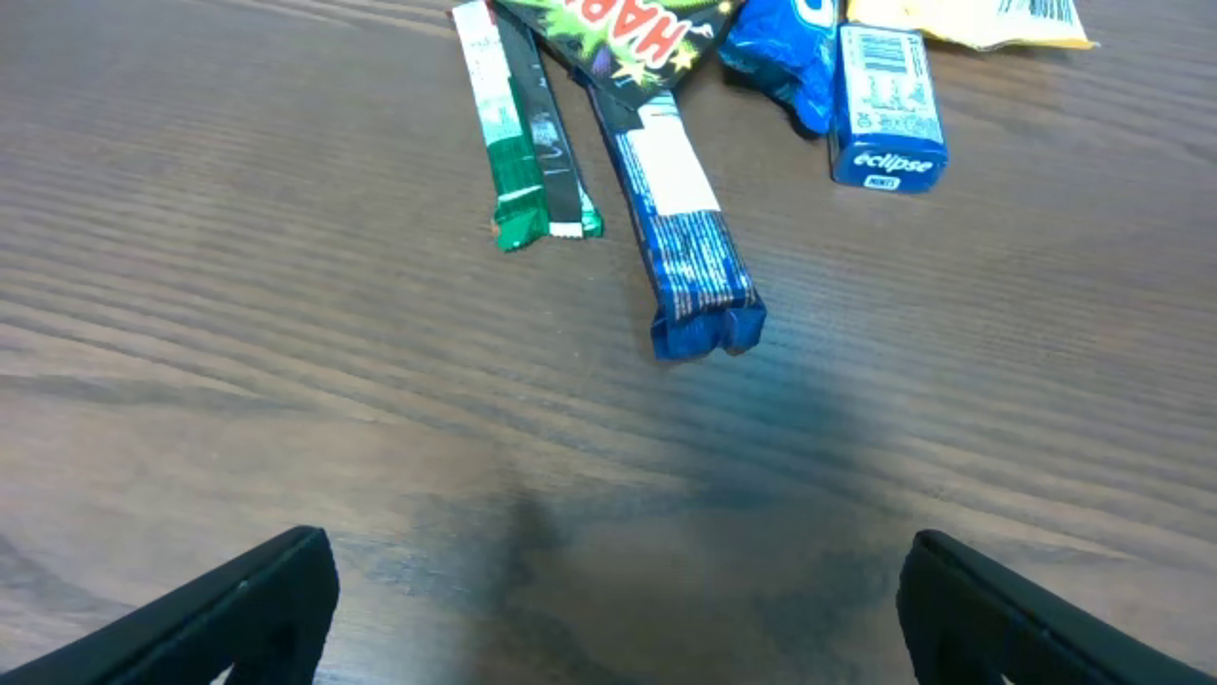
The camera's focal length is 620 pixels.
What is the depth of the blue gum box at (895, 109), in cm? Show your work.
Actual span ≈ 4.1 cm
Edges: (834, 104), (940, 114)
Span in the image = √((940 - 834)² + (114 - 104)²) = 106 px
Depth = focal length × actual span / span in the image = 620 × 4.1 / 106 = 24.0 cm
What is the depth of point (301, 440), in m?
0.185
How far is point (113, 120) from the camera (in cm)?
24.4
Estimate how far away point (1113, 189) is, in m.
0.254
